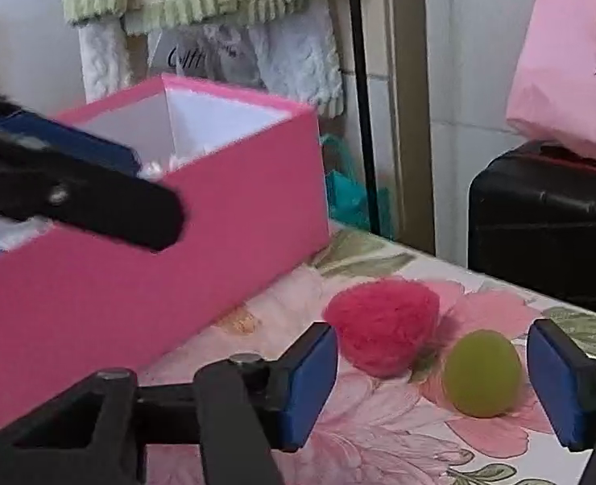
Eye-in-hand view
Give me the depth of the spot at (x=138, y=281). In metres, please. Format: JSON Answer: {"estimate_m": 0.339}
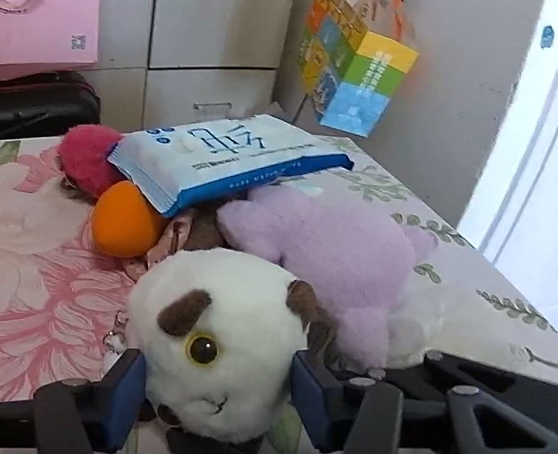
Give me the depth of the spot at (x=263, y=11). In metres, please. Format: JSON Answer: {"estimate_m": 1.048}
